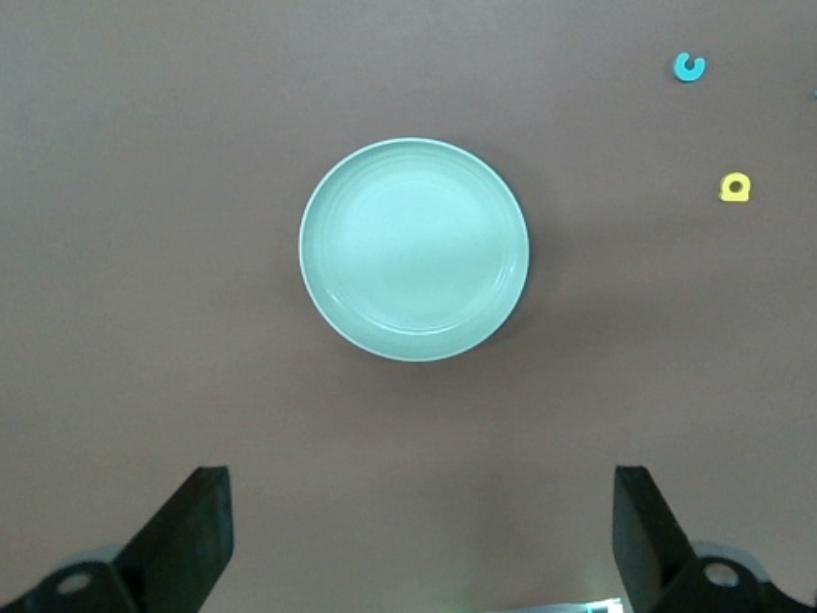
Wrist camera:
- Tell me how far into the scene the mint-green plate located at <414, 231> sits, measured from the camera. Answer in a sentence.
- Along the camera's viewing axis, the mint-green plate located at <414, 231> is 57.5 centimeters out.
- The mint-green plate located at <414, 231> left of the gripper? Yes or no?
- Yes.
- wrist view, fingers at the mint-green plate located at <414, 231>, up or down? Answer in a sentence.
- From the wrist cam's viewpoint, getting the tool on the mint-green plate located at <414, 231> means going up.
